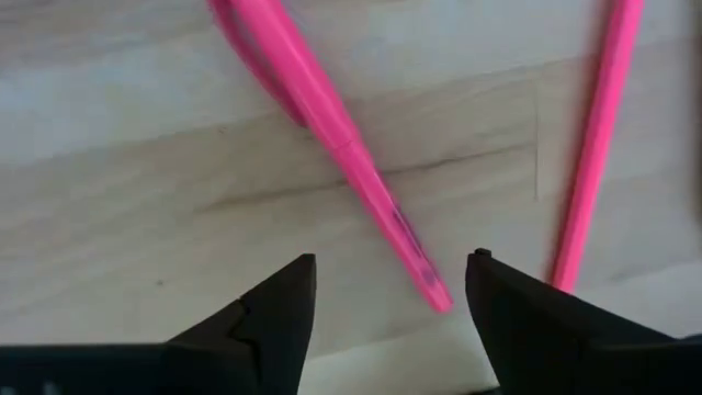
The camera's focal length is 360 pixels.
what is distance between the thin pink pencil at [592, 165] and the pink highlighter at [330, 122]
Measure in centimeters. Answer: roughly 9.0 cm
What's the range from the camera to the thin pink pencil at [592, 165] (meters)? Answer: roughly 0.119 m
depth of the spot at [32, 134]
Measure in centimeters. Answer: roughly 9.9 cm
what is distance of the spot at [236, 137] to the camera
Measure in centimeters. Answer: roughly 10.5 cm
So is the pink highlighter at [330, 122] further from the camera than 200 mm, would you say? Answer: nope
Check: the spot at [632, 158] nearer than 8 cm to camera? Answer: nope
